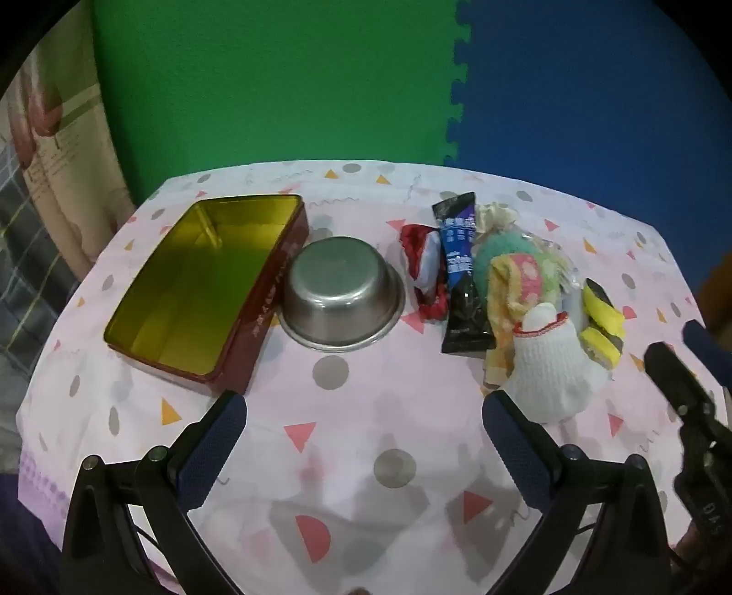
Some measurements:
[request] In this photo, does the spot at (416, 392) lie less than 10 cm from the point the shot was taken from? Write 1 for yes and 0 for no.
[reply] 0
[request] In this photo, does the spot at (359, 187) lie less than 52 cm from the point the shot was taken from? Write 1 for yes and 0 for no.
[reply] 1
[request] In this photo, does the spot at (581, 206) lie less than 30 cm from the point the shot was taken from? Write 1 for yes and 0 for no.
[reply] 0
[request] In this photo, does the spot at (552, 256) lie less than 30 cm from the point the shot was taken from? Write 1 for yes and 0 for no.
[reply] 1
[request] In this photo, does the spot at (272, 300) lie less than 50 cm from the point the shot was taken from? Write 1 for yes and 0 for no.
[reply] 1
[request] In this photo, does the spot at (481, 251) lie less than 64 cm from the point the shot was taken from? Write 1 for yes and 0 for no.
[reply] 1
